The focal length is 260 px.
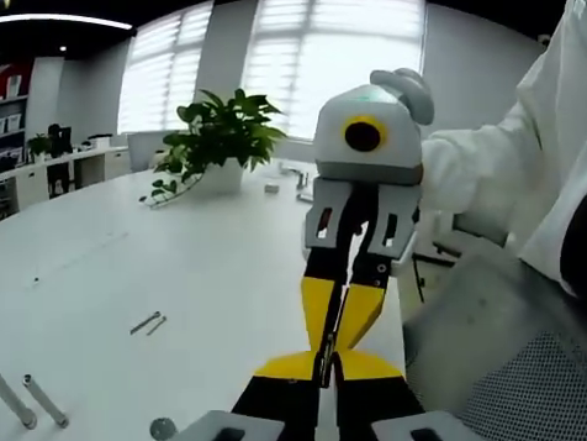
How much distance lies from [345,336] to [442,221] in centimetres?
187.5

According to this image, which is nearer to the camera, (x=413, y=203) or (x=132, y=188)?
(x=413, y=203)

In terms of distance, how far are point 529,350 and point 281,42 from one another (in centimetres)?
285.9

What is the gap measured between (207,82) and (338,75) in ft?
4.745

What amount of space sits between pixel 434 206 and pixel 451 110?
226.5cm

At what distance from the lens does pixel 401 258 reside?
0.483 ft

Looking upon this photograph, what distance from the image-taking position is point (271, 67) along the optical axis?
231.7 centimetres

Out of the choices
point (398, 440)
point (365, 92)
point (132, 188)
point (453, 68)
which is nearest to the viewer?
point (398, 440)

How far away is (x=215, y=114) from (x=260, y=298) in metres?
0.670

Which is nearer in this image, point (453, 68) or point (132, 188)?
point (132, 188)

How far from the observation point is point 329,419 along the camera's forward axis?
18.5cm

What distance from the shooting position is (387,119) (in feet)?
0.461

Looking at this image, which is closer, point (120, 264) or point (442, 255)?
point (120, 264)

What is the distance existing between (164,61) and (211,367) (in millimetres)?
3815

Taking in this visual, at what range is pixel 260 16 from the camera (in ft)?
7.199

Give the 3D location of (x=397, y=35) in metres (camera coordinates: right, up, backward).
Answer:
(0.909, 1.772, -1.858)

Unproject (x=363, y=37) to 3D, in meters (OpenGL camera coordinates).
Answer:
(0.598, 1.752, -1.972)

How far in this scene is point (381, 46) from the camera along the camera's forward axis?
1.944 meters

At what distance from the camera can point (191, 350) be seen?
249mm

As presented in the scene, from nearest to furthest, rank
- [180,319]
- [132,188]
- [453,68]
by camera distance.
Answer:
1. [180,319]
2. [132,188]
3. [453,68]

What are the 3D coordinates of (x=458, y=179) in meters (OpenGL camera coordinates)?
(0.169, 0.045, -0.230)

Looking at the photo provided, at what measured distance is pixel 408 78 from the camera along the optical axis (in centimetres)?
14.8

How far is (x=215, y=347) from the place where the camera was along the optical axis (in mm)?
260
